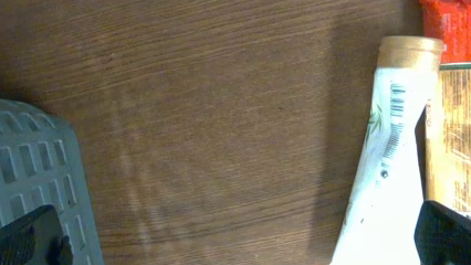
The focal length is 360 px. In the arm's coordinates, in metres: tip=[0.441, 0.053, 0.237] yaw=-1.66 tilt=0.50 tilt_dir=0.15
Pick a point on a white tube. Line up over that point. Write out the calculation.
White tube: pixel (376, 260)
Going straight down, the gripper lands at: (273, 139)
Error right in the image ≈ 0.090 m
Error up in the image ≈ -0.100 m
Image right, in the arm's axes = (cos(yaw), sin(yaw)) = (cos(-1.66), sin(-1.66)) = (-0.089, -0.996)
Image up, in the arm's axes = (-sin(yaw), cos(yaw)) = (0.996, -0.089)
Move = error right × image right + error up × image up = 0.090 × (-0.089, -0.996) + (-0.100) × (0.996, -0.089) = (-0.108, -0.081) m
Goal = tip + move = (0.441, 0.053) + (-0.108, -0.081) = (0.333, -0.028) m
Distance to move = √((-0.108)² + (-0.081)²) = 0.135 m
Lined up before the move (within 0.02 m)? 0.135 ≥ 0.02, so no
